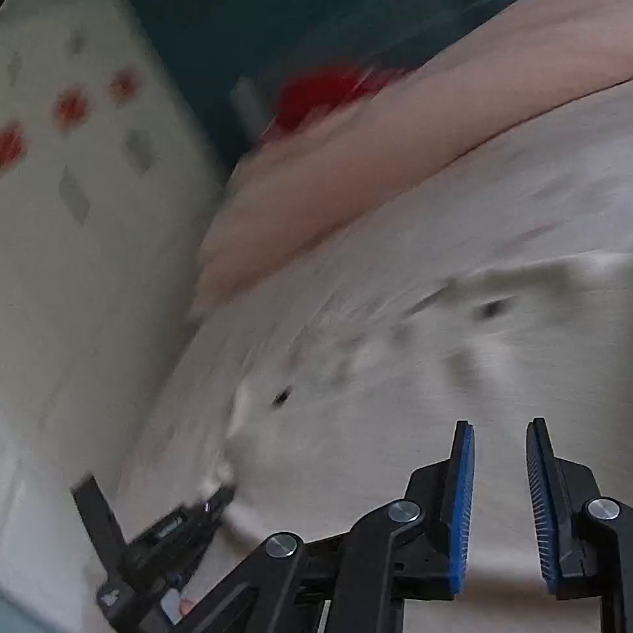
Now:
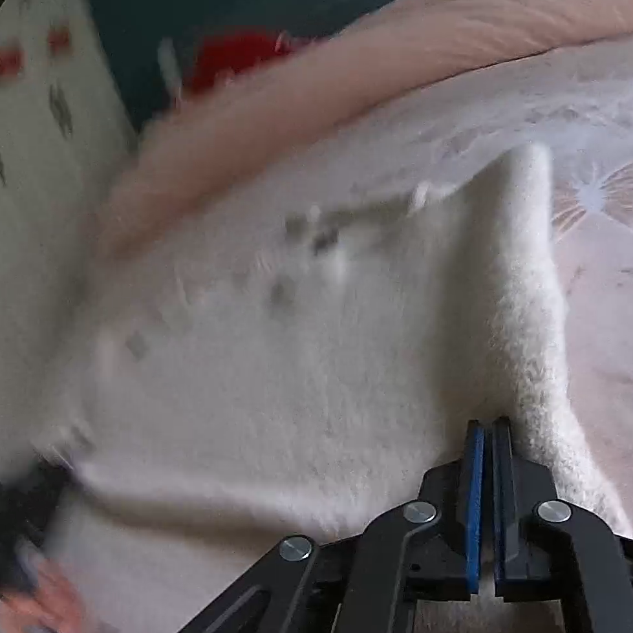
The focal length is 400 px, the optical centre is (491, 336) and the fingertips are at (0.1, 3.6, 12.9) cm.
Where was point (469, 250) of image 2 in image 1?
out of view
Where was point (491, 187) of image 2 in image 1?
out of view
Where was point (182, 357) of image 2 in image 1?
[337, 409]
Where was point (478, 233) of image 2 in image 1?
out of view
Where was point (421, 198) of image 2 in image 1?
[590, 273]
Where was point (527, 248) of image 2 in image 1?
out of view
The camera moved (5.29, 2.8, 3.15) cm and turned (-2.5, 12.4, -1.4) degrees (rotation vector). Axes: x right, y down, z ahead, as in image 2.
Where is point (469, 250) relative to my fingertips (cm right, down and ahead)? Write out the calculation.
Match in image 1: out of view, so can't triangulate
Depth ≈ 17.6 cm
Right of the camera = (x - centre x) × depth / focal length = (469 - 491) × 17.6 / 400 = -1.0 cm
Down from the camera = (y - centre y) × depth / focal length = (250 - 336) × 17.6 / 400 = -3.8 cm
From the fingertips = (right, down, depth) - fingertips = (-1.0, -3.8, 17.6) - (0.1, 3.6, 12.9) = (-1.1, -7.4, 4.7) cm
If I closed now, would that point be between the fingertips? no
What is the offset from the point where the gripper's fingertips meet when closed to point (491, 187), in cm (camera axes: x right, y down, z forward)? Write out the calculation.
Match in image 1: out of view, so can't triangulate
Depth ≈ 19.7 cm
Right of the camera ≈ 0.0 cm
Down from the camera ≈ -7.7 cm
From the fingertips = (right, down, depth) - fingertips = (0.0, -7.7, 19.7) - (0.1, 3.6, 12.9) = (-0.1, -11.3, 6.8) cm
If I closed now, would that point be between the fingertips? no
